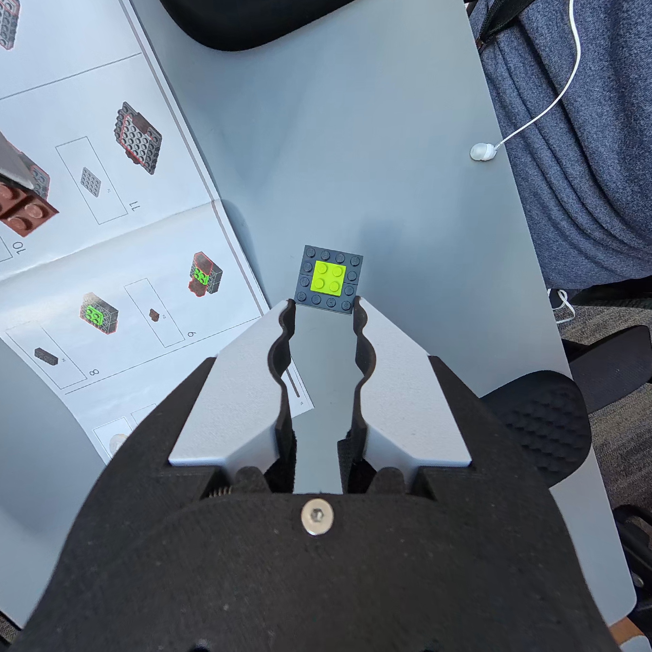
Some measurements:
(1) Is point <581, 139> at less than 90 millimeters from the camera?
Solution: No.
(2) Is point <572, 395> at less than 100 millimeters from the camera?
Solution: No.
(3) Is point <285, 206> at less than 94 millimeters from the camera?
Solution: No.
